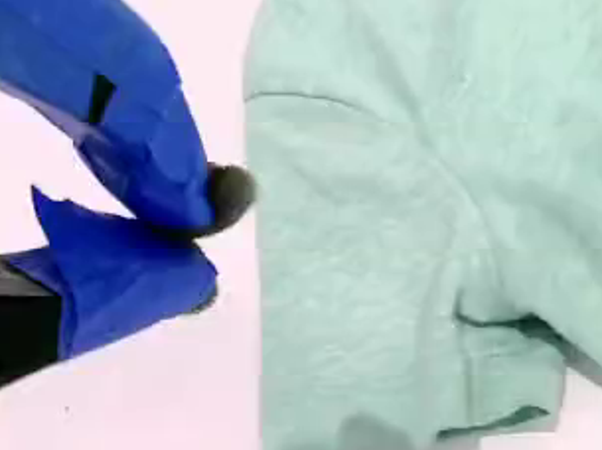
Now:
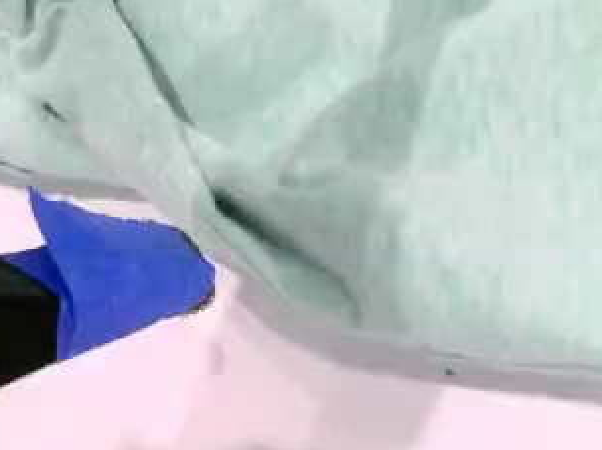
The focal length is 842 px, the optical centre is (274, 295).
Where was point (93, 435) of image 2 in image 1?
[558, 425]
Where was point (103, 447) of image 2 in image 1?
[569, 441]
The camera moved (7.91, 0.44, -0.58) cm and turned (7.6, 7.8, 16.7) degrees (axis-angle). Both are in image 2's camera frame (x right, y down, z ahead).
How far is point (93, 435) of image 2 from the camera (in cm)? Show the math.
Match in image 1: (558, 425)
Lens distortion: too large to triangulate
Estimated depth ≈ 17.5 cm
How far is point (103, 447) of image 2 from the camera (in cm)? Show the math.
Match in image 1: (569, 441)
Lens distortion: too large to triangulate
Estimated depth ≈ 17.3 cm
